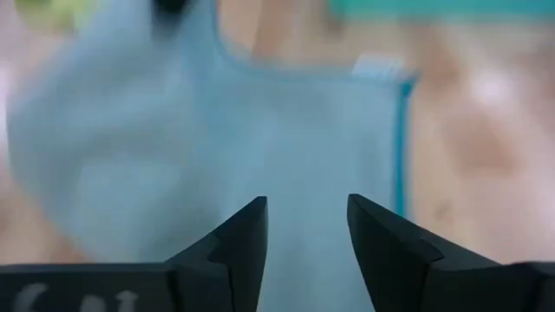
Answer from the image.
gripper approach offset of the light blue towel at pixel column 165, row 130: 85 millimetres
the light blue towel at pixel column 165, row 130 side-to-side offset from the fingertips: left: 87 millimetres
